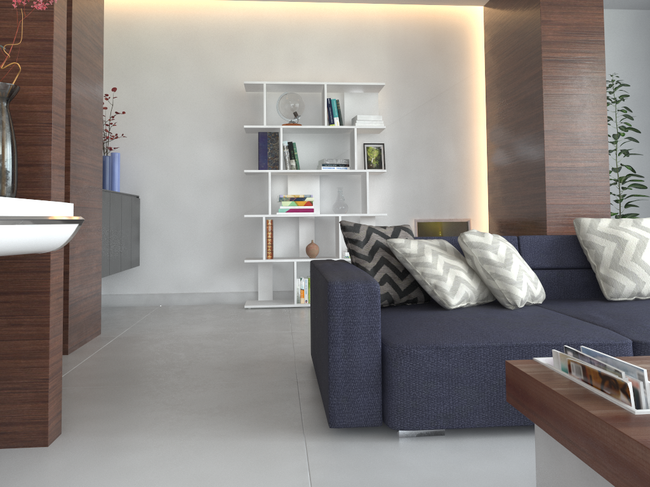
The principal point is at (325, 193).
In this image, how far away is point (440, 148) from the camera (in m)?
4.93

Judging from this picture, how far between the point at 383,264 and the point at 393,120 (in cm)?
266

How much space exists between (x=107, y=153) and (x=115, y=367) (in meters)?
2.28

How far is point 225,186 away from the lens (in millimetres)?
4757

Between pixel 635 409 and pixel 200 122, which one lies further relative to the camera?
pixel 200 122

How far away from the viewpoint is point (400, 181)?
16.0 feet

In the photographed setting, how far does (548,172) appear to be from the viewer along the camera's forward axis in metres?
3.79

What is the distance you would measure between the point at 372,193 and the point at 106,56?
2.53 metres

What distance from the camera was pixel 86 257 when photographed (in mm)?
3228

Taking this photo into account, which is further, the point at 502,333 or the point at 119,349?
the point at 119,349

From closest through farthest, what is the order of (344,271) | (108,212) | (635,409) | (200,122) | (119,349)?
(635,409)
(344,271)
(119,349)
(108,212)
(200,122)

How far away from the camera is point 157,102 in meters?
4.75

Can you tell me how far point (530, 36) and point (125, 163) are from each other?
333 cm

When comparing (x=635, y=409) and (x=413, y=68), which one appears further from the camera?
(x=413, y=68)

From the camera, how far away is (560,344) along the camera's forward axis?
180 cm

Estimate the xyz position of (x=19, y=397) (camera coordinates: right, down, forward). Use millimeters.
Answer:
(-946, 634, 1738)

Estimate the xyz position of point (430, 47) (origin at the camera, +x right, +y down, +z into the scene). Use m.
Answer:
(0.94, -1.29, 4.97)

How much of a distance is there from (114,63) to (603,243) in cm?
396

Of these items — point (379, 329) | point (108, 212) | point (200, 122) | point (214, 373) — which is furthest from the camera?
point (200, 122)

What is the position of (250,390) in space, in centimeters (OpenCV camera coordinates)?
(-31, 81, 230)

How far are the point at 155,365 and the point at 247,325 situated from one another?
41.7 inches

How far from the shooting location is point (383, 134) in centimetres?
490

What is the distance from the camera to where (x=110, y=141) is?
14.9ft
